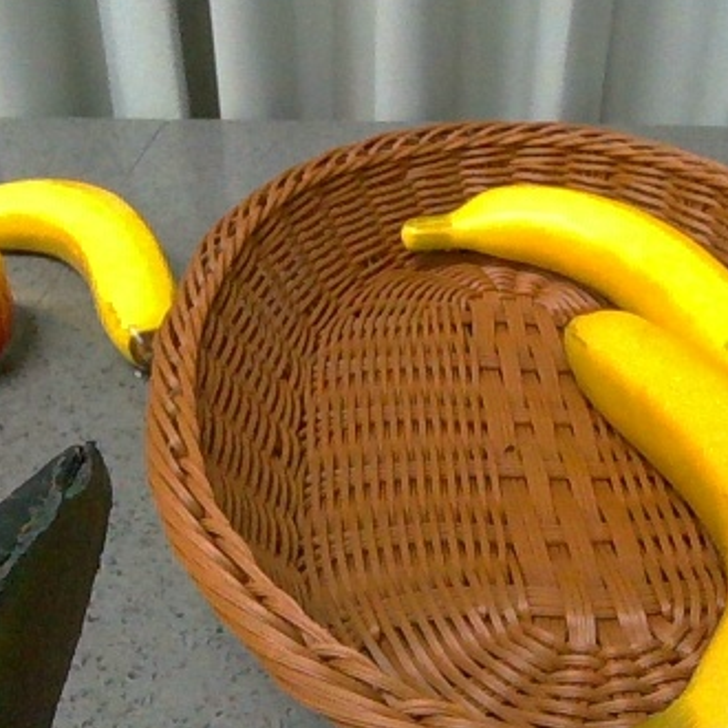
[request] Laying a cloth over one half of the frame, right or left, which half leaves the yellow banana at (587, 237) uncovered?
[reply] Left
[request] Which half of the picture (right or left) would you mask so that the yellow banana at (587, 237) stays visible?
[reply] Left
